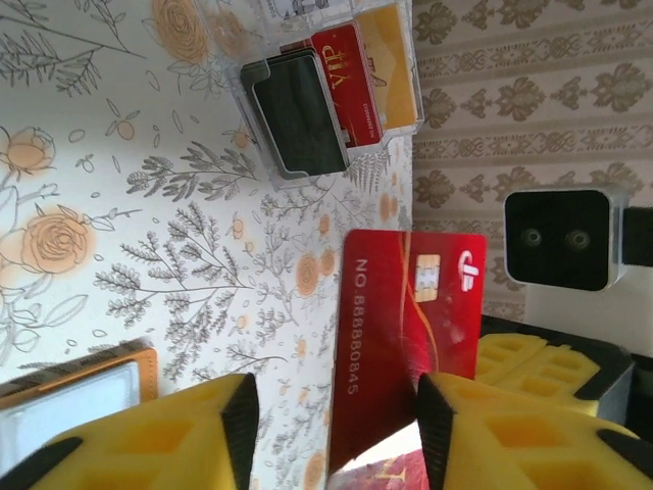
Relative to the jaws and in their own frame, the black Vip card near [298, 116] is 2.5 centimeters left, 3.2 centimeters up and 21.9 centimeters forward.
